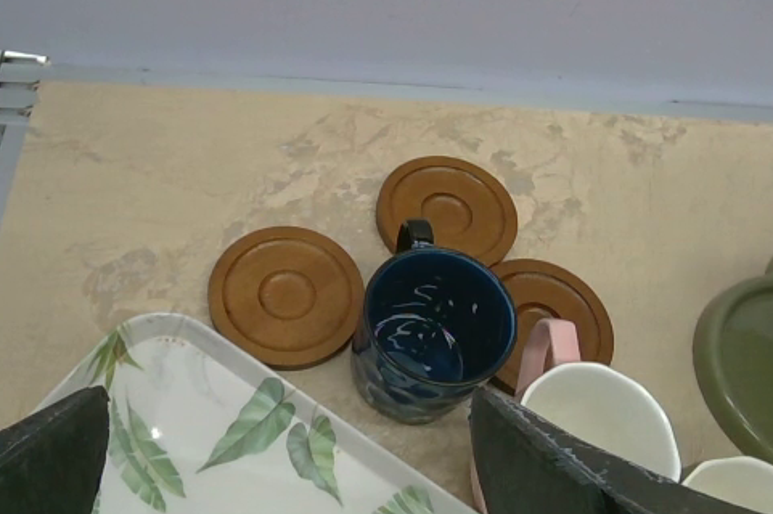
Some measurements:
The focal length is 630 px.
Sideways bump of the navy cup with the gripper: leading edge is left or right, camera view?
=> right
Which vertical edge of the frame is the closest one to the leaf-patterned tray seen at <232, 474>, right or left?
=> left
